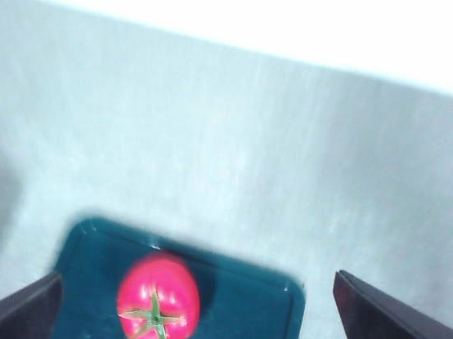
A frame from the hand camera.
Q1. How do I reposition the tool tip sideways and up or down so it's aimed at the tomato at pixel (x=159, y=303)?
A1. 3.5 cm to the left, 13.4 cm down

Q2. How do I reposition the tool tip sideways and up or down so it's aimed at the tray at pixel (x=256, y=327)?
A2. 5.9 cm to the right, 19.1 cm down

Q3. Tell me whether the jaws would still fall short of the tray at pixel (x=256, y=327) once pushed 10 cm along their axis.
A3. yes

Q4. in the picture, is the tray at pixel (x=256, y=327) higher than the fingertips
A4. no

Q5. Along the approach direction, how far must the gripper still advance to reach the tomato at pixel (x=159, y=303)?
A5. 16.3 cm

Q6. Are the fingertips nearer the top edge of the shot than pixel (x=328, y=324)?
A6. yes

